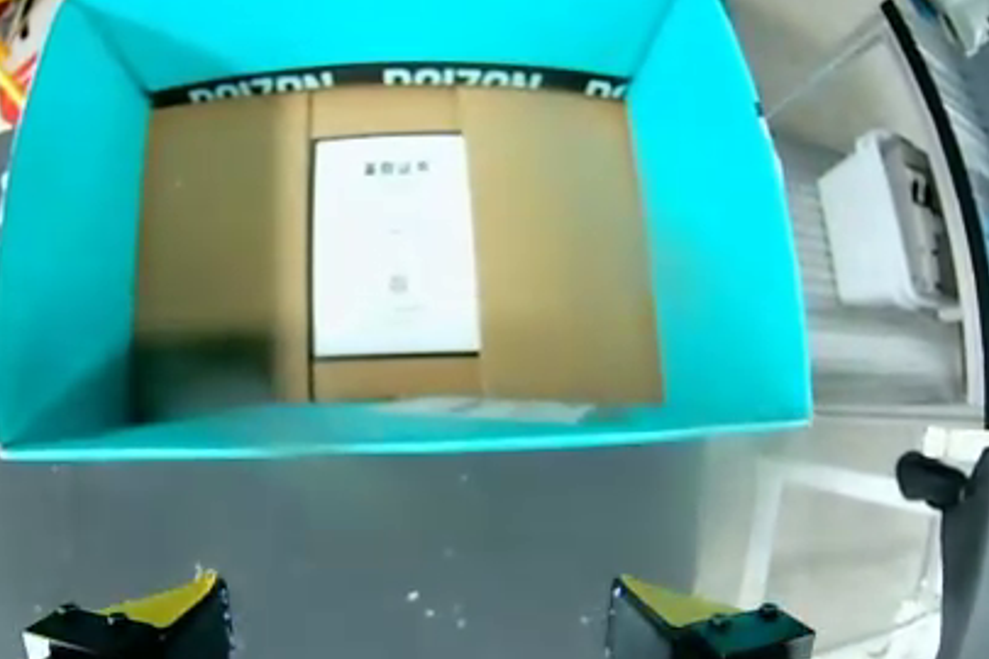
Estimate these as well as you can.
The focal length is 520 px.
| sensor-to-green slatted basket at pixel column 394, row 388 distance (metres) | not found |
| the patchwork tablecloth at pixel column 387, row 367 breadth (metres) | not in view |
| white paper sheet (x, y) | column 394, row 242 |
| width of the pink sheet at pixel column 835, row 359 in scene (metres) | not in view |
